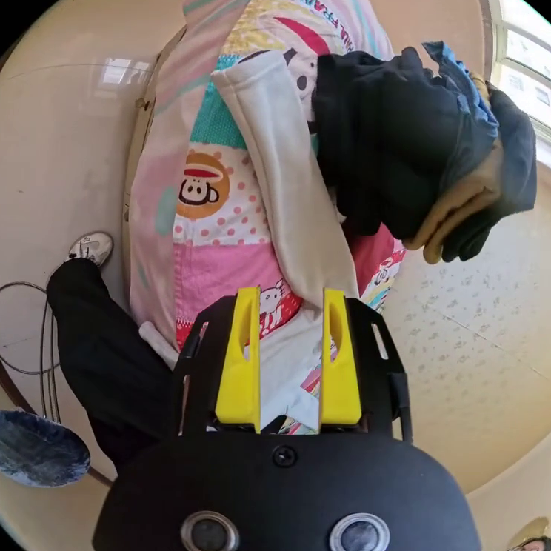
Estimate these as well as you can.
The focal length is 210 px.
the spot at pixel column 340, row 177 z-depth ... 289 mm.
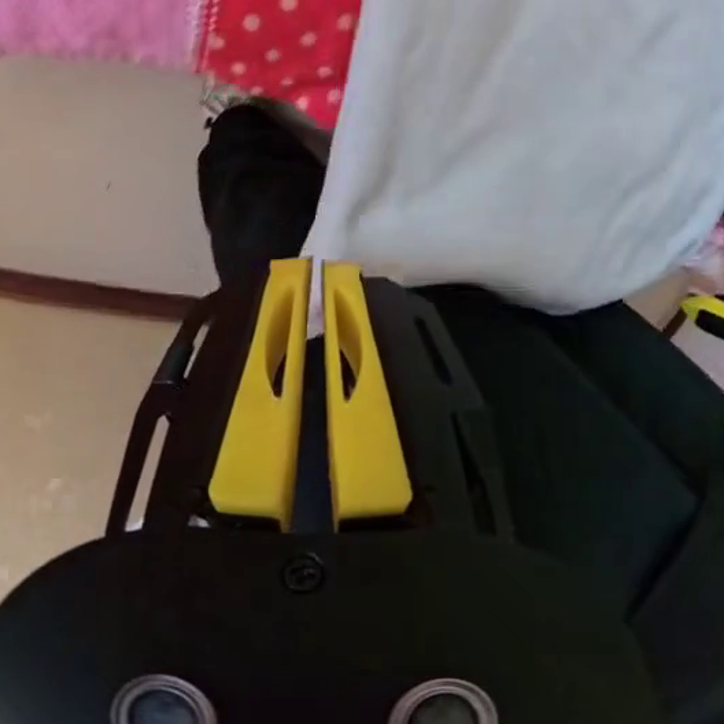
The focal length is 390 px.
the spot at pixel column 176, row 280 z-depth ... 1003 mm.
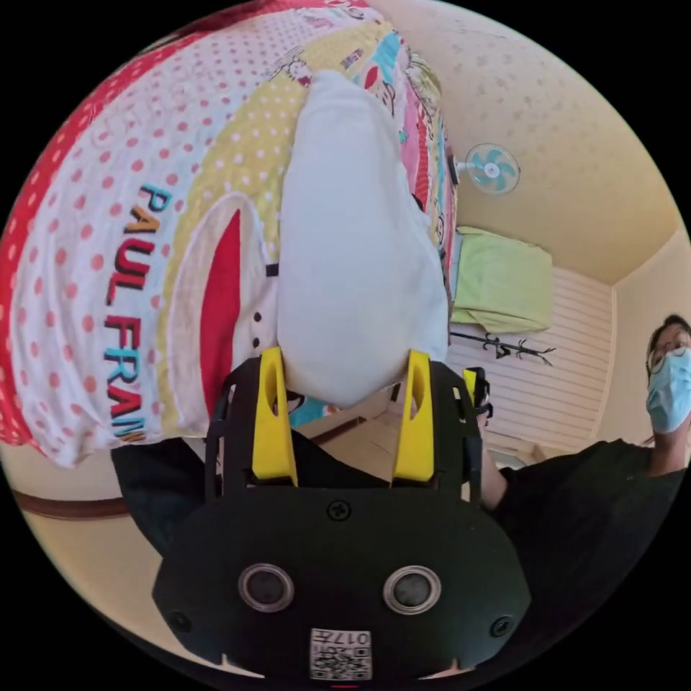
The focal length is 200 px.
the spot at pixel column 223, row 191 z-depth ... 105 mm.
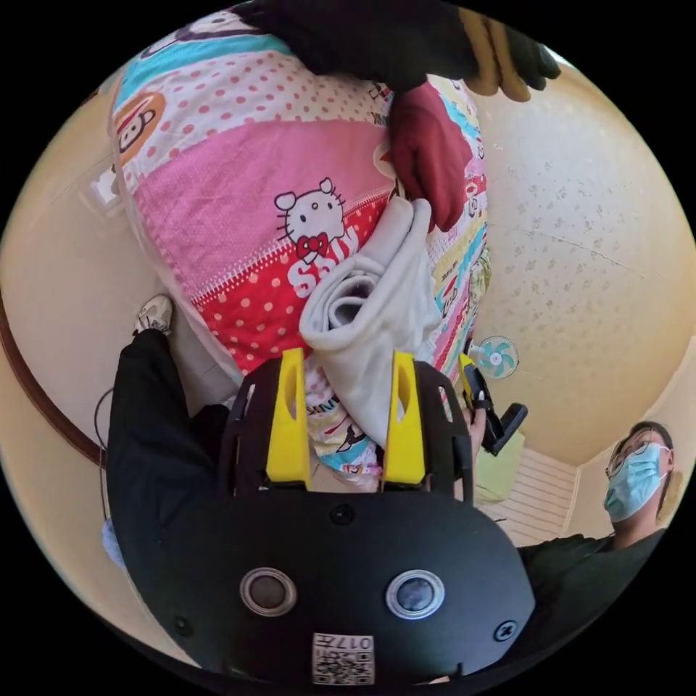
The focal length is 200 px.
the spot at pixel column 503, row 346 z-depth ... 1462 mm.
